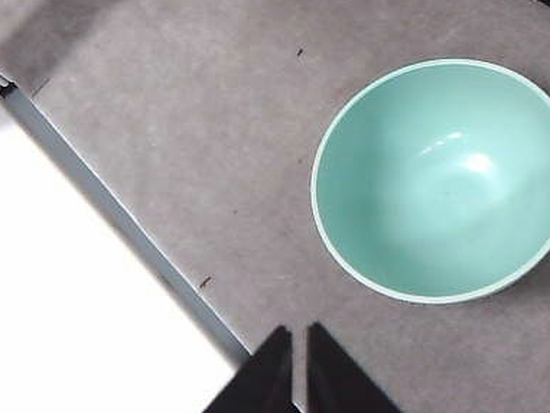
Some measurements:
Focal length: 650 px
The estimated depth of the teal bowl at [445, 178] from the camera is 13.5 in.
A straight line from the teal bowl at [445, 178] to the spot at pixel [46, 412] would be 10.6 in long.
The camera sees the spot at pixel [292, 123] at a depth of 15.6 in.
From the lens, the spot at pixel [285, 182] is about 15.2 in away.
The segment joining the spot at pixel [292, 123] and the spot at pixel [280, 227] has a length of 2.6 in.
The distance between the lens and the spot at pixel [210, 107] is 16.8 in.
